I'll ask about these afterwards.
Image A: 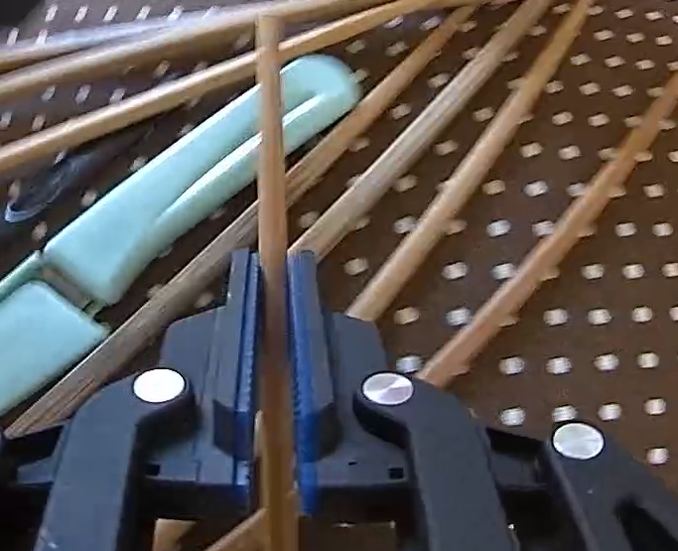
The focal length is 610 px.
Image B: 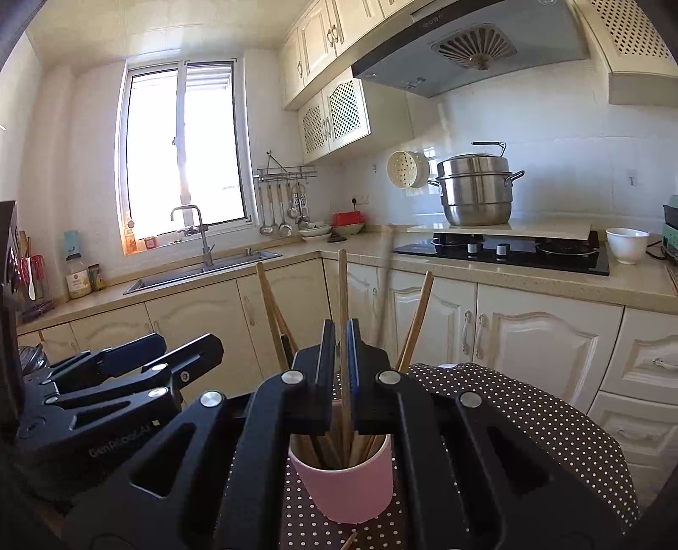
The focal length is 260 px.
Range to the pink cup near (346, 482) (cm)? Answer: Roughly 13.6 cm from the viewpoint.
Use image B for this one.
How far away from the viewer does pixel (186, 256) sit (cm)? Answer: Depth: 142.0 cm.
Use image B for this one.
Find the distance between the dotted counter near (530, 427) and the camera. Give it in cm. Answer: I'd say 21.2 cm.
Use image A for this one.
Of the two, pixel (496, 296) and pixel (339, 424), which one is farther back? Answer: Pixel (496, 296).
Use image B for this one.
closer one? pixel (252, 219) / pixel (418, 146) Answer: Pixel (418, 146), I think.
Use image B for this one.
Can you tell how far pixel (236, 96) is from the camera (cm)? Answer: Looks like 152.5 cm.
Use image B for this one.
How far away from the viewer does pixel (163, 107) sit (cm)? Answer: I'd say 125.9 cm.
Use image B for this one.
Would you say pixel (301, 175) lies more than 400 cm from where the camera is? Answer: No
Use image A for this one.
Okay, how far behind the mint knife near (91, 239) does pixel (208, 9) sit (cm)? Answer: Close to 4.5 cm.
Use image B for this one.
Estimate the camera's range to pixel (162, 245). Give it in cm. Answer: It's 135.2 cm away.
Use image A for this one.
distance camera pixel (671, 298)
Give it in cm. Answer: Pixel (671, 298) sits about 15.3 cm away.
